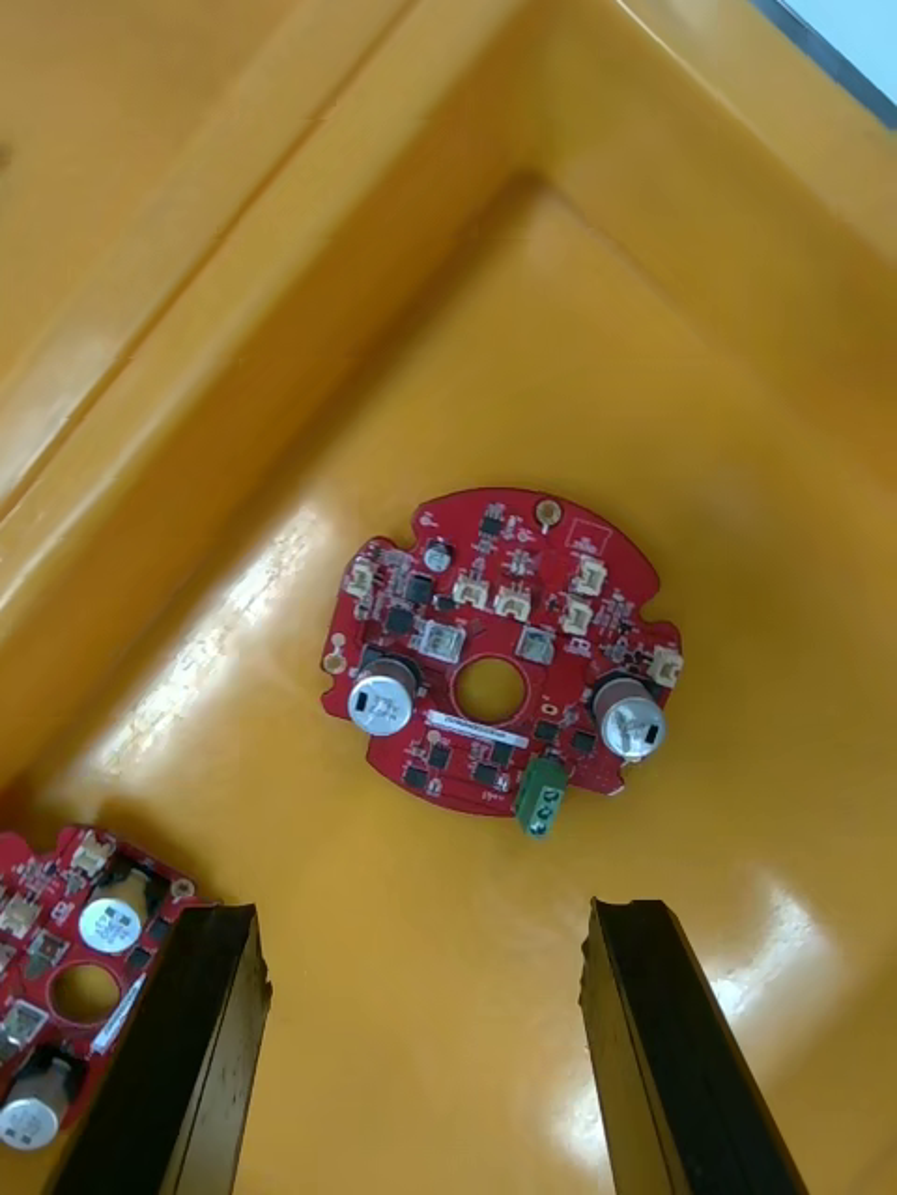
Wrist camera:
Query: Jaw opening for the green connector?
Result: roughly 1 cm
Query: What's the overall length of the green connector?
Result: Probably 2 cm.
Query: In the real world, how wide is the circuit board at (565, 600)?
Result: I'd estimate 9 cm.
